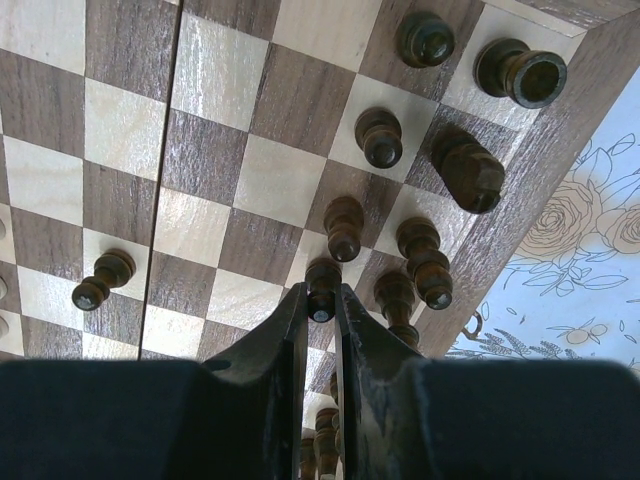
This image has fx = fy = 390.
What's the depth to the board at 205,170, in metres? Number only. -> 0.147
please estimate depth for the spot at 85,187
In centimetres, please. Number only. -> 15.3
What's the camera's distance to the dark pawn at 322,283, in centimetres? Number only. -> 15.4
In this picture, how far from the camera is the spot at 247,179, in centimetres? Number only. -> 14.8
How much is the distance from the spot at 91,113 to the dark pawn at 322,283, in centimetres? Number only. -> 10.4
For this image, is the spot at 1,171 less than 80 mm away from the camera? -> nope
